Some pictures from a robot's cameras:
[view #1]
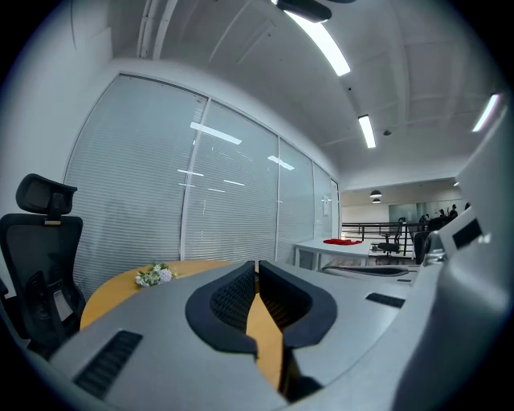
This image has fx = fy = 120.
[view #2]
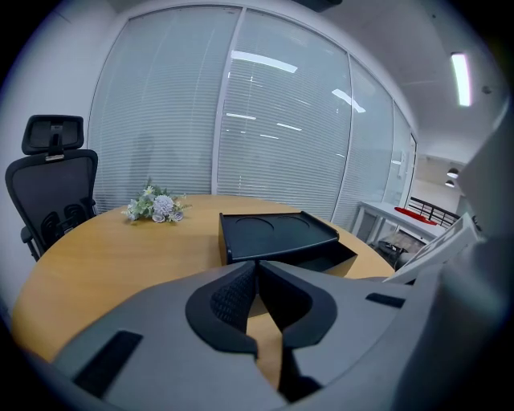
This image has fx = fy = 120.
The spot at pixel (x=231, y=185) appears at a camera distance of 74.5 centimeters.
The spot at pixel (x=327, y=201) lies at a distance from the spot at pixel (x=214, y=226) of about 98.7 centimeters.
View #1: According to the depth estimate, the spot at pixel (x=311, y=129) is 255.2 centimeters from the camera.
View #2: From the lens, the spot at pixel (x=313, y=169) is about 84.3 centimeters away.
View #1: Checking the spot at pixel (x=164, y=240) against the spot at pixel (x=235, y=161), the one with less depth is the spot at pixel (x=164, y=240).
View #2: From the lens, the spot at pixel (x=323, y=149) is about 81.0 centimeters away.
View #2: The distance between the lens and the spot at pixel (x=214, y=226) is 34.3 centimeters.
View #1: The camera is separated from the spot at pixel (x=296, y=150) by 196.7 centimeters.
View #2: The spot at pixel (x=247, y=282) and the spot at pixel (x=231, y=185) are 69.6 centimeters apart.
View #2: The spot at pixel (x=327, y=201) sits 98.0 centimeters from the camera.
